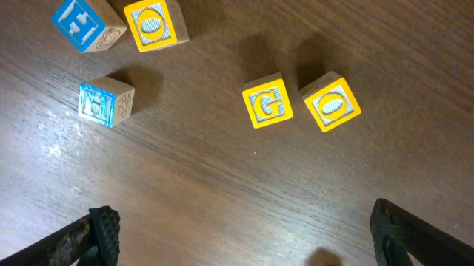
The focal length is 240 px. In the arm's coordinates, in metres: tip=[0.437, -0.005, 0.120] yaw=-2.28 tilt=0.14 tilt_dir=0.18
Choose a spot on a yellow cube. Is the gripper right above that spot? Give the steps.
Yellow cube: pixel (328, 96)
Spot straight below the gripper: (252, 120)
Error right in the image ≈ 0.053 m
Error up in the image ≈ 0.030 m
Image right, in the arm's axes = (cos(yaw), sin(yaw)) = (cos(-2.28), sin(-2.28)) = (-0.651, -0.759)
Image up, in the arm's axes = (-sin(yaw), cos(yaw)) = (0.759, -0.651)
Move = error right × image right + error up × image up = 0.053 × (-0.651, -0.759) + 0.030 × (0.759, -0.651) = (-0.012, -0.060) m
Target = tip + move = (0.437, -0.005) + (-0.012, -0.060) = (0.425, -0.065) m
Length of the move = √((-0.012)² + (-0.060)²) = 0.061 m
Lined up (within 0.02 m)? 0.061 ≥ 0.02, so no
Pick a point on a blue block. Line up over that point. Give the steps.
Blue block: pixel (76, 19)
Spot straight below the gripper: (252, 120)
Error right in the image ≈ -0.124 m
Error up in the image ≈ 0.080 m
Image right, in the arm's axes = (cos(yaw), sin(yaw)) = (cos(-2.28), sin(-2.28)) = (-0.651, -0.759)
Image up, in the arm's axes = (-sin(yaw), cos(yaw)) = (0.759, -0.651)
Move = error right × image right + error up × image up = -0.124 × (-0.651, -0.759) + 0.080 × (0.759, -0.651) = (0.141, 0.042) m
Target = tip + move = (0.437, -0.005) + (0.141, 0.042) = (0.578, 0.037) m
Length of the move = √(0.141² + 0.042²) = 0.147 m
Lined up before the move (within 0.02 m)? 0.147 ≥ 0.02, so no
